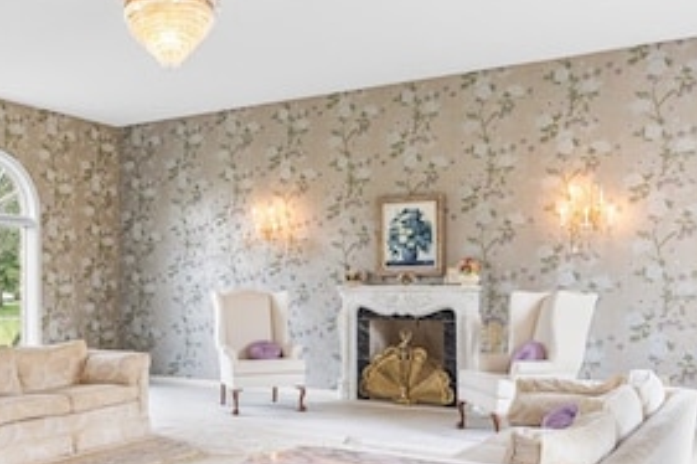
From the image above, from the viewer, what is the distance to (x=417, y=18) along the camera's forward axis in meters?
5.79

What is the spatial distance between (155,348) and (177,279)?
2.92 feet

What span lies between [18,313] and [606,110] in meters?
5.96

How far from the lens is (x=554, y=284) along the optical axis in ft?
22.7

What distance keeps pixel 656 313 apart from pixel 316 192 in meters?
3.35

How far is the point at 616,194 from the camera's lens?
22.2 feet

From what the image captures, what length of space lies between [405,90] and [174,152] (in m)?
2.82

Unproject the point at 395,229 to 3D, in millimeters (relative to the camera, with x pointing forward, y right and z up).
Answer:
(7565, 415, 3)

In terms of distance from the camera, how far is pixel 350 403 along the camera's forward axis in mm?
7404

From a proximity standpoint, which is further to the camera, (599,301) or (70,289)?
(70,289)

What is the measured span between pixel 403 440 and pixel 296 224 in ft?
10.1

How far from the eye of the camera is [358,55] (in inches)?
263

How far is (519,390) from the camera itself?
363 centimetres

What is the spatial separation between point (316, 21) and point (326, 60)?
1075 mm

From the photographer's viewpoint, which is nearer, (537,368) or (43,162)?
(537,368)

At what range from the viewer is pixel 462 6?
5.58 m

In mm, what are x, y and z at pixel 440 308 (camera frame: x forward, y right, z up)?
(7197, 805, -728)

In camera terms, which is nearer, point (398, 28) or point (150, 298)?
point (398, 28)

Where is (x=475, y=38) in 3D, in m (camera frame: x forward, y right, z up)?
(6.33, 0.94, 1.49)

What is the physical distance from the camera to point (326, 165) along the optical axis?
7.99 meters

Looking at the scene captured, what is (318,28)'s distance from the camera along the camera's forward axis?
5.89m
